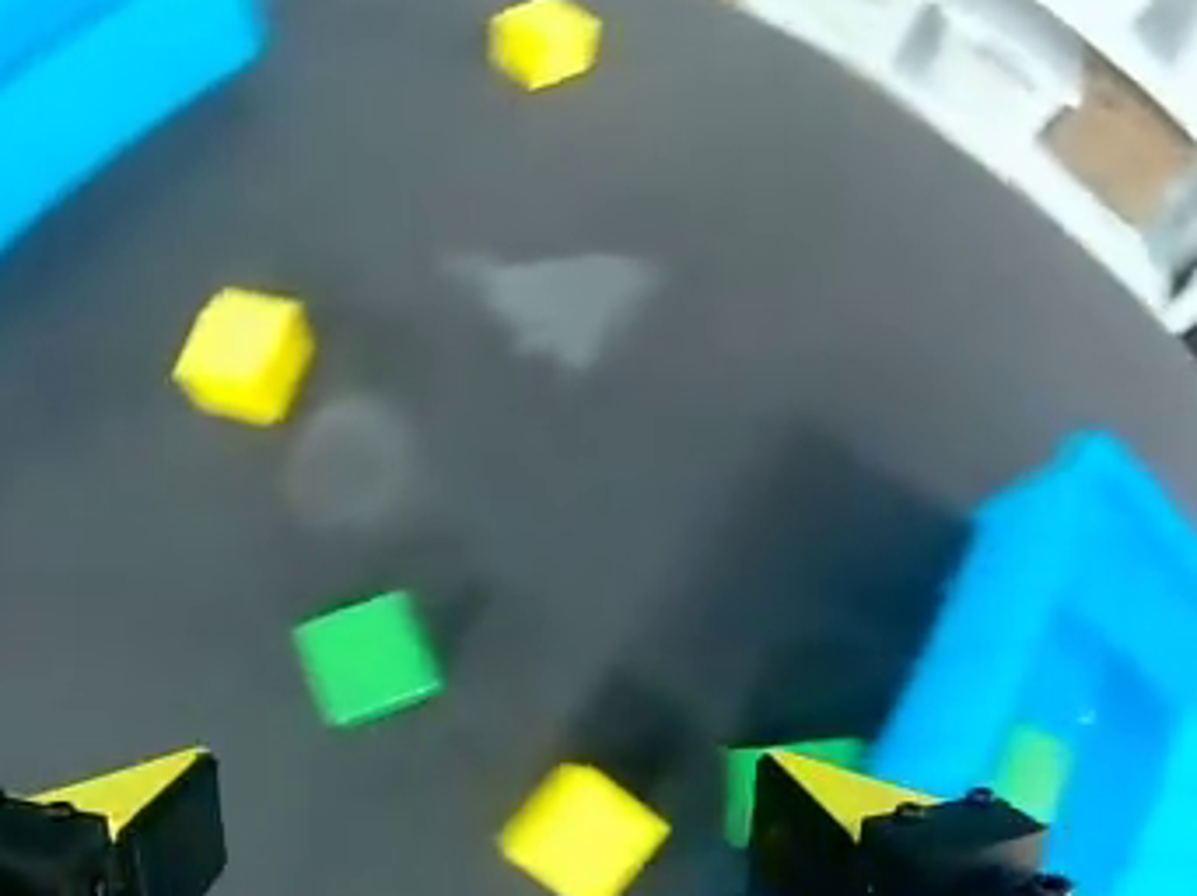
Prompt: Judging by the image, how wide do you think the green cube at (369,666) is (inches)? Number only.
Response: 1.3

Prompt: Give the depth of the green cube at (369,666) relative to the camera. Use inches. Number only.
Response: 7.5

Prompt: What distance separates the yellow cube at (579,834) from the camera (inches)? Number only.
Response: 6.9

